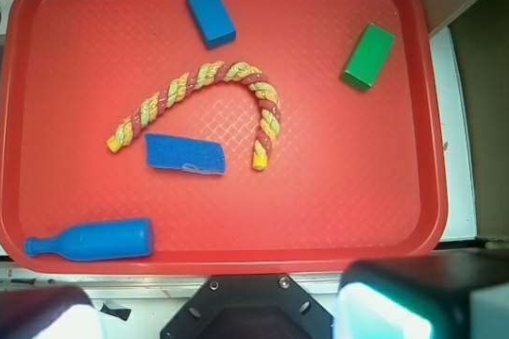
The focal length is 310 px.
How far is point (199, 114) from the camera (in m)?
0.29
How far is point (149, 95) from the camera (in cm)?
29.0
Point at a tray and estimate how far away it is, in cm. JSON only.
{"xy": [390, 223], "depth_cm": 28.2}
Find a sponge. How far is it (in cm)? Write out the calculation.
Location: (184, 153)
Edge pixels: (146, 149), (224, 159)
Span in pixels = sqrt((224 - 146)^2 + (159 - 149)^2) = 79 px
Physical span ≈ 6.7 cm
Depth = focal length * physical span / span in pixels = 310 * 6.7 / 79 = 26.3 cm
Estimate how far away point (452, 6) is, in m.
0.25
